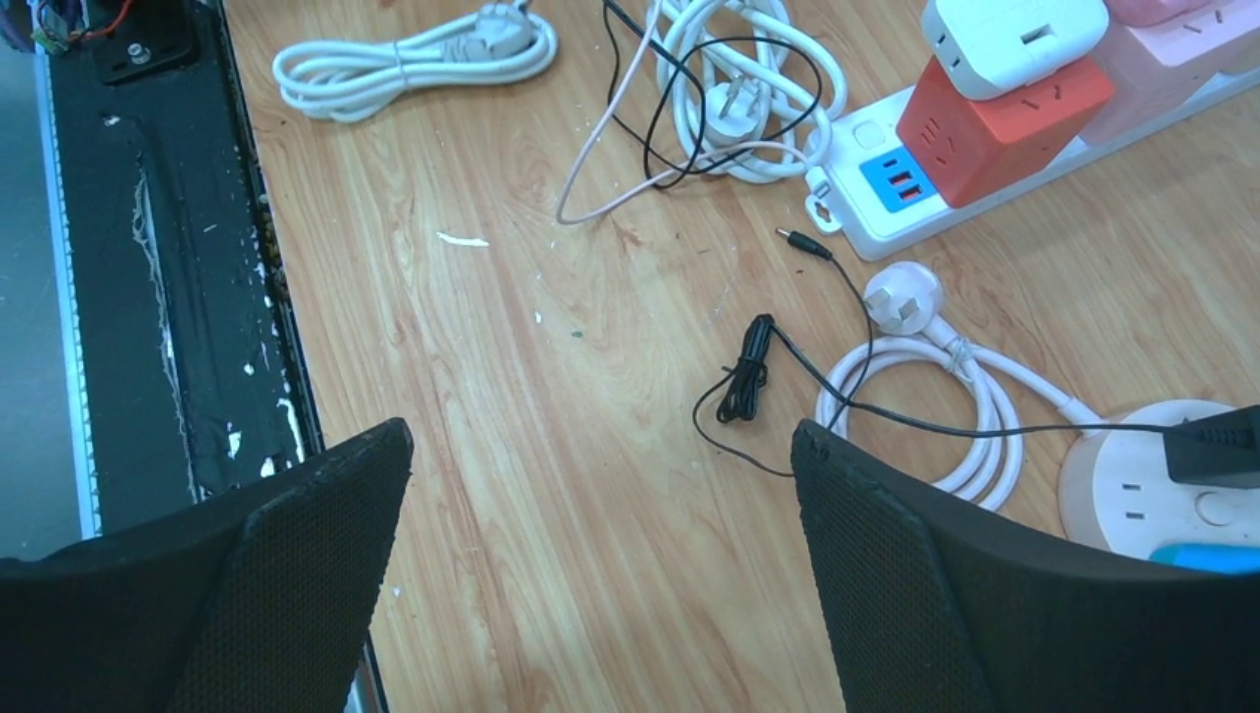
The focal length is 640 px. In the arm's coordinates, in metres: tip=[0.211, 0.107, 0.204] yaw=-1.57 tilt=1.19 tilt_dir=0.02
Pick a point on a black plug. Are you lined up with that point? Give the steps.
Black plug: at (1210, 444)
Going straight down, the gripper lands at: (629, 510)
Offset right in the picture ≈ 0.244 m
Offset up in the picture ≈ 0.021 m
Picture right, in the arm's axes = (cos(yaw), sin(yaw)) = (cos(-1.57), sin(-1.57)) = (0.001, -1.000)
Picture up, in the arm's axes = (-sin(yaw), cos(yaw)) = (1.000, 0.001)
Move = offset right × picture right + offset up × picture up = 0.244 × (0.001, -1.000) + 0.021 × (1.000, 0.001) = (0.021, -0.244) m
Target = tip + move = (0.211, 0.107) + (0.021, -0.244) = (0.232, -0.137) m
Distance to move = √(0.021² + (-0.244)²) = 0.245 m
Lined up (within 0.02 m)? 0.245 ≥ 0.02, so no
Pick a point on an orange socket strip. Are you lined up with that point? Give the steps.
Orange socket strip: at (982, 144)
Going straight down, the gripper lands at: (629, 510)
Offset right in the picture ≈ 0.165 m
Offset up in the picture ≈ 0.156 m
Picture right, in the arm's axes = (cos(yaw), sin(yaw)) = (cos(-1.57), sin(-1.57)) = (0.001, -1.000)
Picture up, in the arm's axes = (-sin(yaw), cos(yaw)) = (1.000, 0.001)
Move = offset right × picture right + offset up × picture up = 0.165 × (0.001, -1.000) + 0.156 × (1.000, 0.001) = (0.156, -0.165) m
Target = tip + move = (0.211, 0.107) + (0.156, -0.165) = (0.367, -0.058) m
Distance to move = √(0.156² + (-0.165)²) = 0.227 m
Lined up (within 0.02 m)? 0.227 ≥ 0.02, so no
